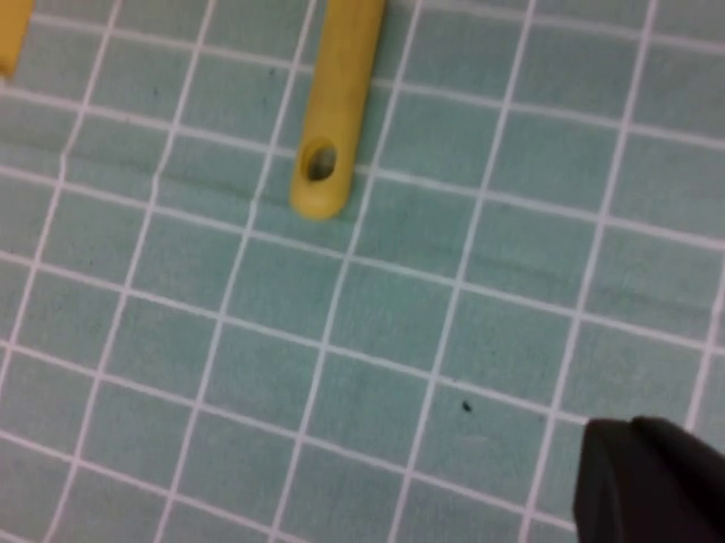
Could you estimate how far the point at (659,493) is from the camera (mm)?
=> 90 millimeters
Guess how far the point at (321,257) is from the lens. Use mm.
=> 297 millimeters
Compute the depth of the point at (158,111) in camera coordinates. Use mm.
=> 320 millimeters
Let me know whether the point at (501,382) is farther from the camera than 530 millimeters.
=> no
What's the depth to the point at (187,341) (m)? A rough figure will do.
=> 0.31 meters
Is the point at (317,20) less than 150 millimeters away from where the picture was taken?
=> no
